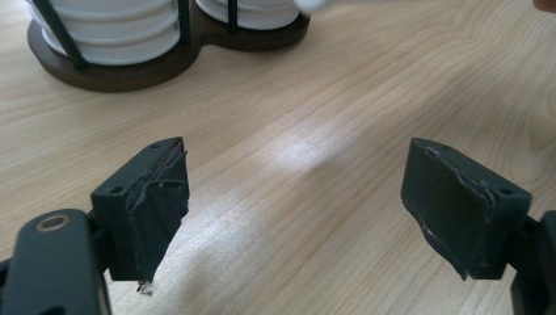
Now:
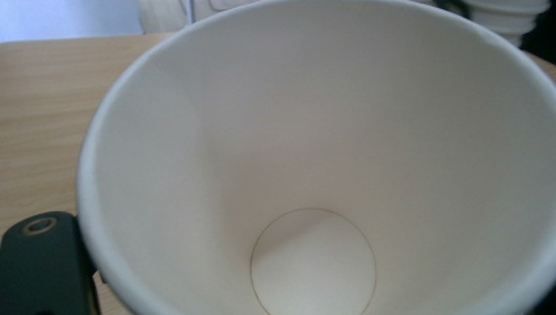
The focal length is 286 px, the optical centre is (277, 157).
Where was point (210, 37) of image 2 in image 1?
out of view
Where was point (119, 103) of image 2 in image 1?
moved
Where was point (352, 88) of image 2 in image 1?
out of view
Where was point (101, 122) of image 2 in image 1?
moved
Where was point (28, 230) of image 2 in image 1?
on the gripper
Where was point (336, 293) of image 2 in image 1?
out of view
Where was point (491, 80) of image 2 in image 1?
out of view
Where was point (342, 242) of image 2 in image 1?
out of view
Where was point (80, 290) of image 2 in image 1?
on the gripper
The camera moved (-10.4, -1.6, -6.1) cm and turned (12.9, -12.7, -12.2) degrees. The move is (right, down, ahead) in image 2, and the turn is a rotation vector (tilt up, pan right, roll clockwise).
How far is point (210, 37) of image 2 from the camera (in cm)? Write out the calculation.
In image 1: out of view, so can't triangulate
Depth ~ 9.4 cm
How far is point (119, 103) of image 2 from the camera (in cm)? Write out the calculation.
In image 1: it moved, so can't triangulate
Depth ~ 7.7 cm
